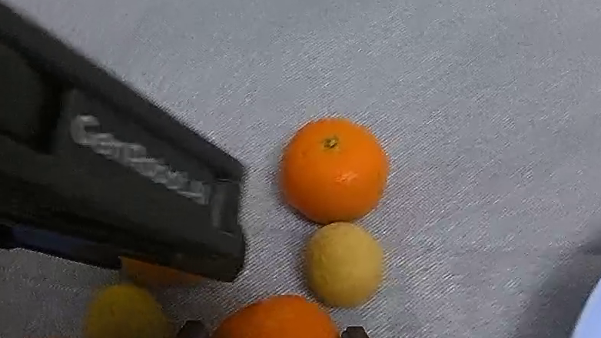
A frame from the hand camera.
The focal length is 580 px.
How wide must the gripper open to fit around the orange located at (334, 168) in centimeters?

approx. 3.8 centimeters

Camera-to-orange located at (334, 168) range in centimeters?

approx. 19.7 centimeters

